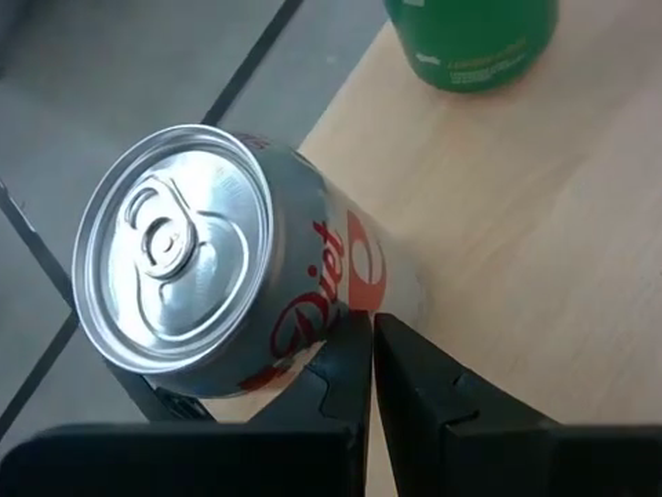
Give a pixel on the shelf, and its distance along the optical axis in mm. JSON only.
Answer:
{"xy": [575, 207], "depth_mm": 176}

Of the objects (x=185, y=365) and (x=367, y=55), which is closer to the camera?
(x=185, y=365)

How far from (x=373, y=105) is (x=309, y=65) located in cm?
136.0

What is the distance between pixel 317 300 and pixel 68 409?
1.839 m

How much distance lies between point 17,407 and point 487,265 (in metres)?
2.048

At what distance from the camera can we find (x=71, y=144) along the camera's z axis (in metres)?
1.866

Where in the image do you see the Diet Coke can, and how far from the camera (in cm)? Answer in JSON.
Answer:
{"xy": [224, 262], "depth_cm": 9.7}

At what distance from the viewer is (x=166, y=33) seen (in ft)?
5.805

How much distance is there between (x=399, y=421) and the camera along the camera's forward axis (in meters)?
0.080

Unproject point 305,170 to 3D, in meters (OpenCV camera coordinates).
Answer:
(-0.006, -0.019, 0.107)

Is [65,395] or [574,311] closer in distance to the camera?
[574,311]

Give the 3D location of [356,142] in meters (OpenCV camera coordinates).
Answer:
(0.012, -0.052, 0.219)

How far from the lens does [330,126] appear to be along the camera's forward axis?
0.227 meters

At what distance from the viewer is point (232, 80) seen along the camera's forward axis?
5.205 ft

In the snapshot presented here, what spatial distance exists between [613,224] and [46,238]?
6.798 ft

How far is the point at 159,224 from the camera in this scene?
107mm

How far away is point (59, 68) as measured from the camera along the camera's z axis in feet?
6.542

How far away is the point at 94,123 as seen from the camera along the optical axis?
1831 millimetres
